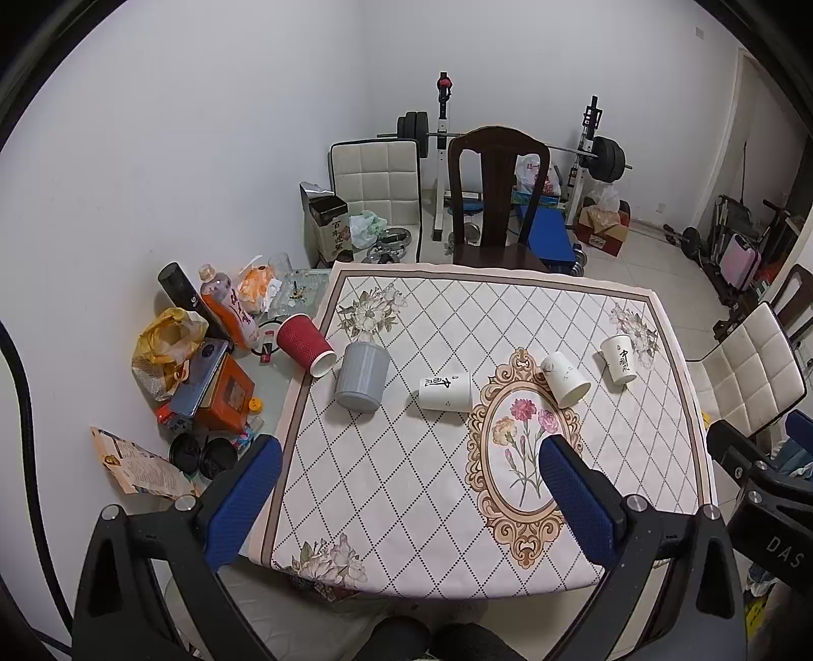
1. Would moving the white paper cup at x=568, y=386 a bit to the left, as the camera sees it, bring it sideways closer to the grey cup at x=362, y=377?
yes
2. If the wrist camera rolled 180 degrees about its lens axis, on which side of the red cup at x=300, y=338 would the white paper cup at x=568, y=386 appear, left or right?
left
